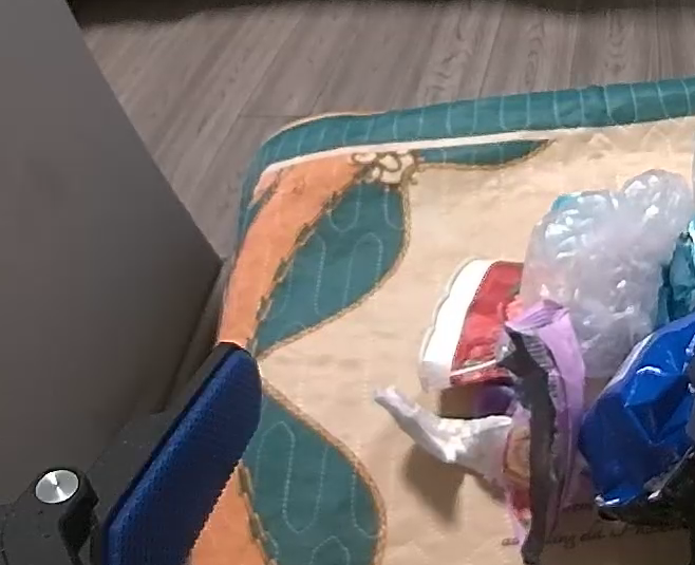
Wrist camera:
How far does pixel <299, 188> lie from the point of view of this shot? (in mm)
446mm

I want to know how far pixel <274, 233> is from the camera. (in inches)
17.0in

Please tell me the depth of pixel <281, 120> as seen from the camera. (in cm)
89.8cm

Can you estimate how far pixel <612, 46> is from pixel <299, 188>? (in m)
0.580m

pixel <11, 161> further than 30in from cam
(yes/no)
no

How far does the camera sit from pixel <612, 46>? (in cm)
79.1cm

